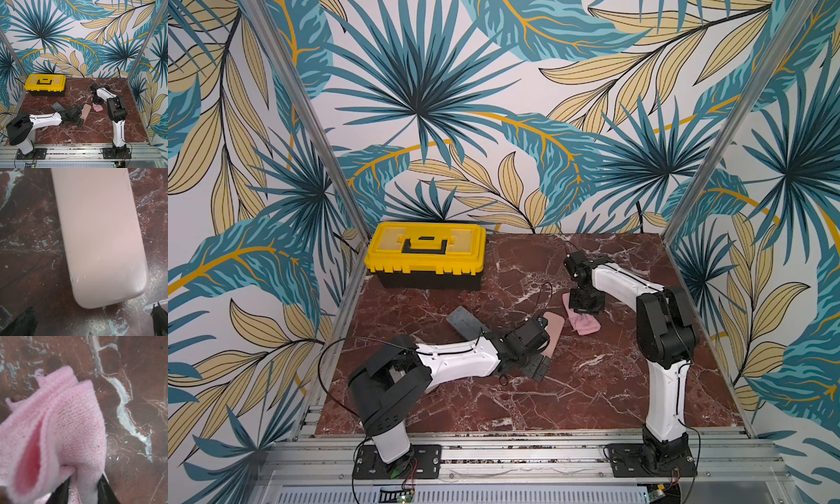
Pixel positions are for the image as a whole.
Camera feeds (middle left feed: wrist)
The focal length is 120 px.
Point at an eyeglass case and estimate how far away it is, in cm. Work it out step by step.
Location: (97, 221)
Edge pixels: (60, 224), (136, 210)
Span in the image = sqrt((136 - 60)^2 + (224 - 210)^2) = 77 px
Physical span ≈ 6.6 cm
Depth = focal length * physical span / span in the image = 120 * 6.6 / 77 = 10.3 cm
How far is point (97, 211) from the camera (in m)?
0.104
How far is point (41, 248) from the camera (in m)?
0.129
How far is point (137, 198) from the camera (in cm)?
14.0
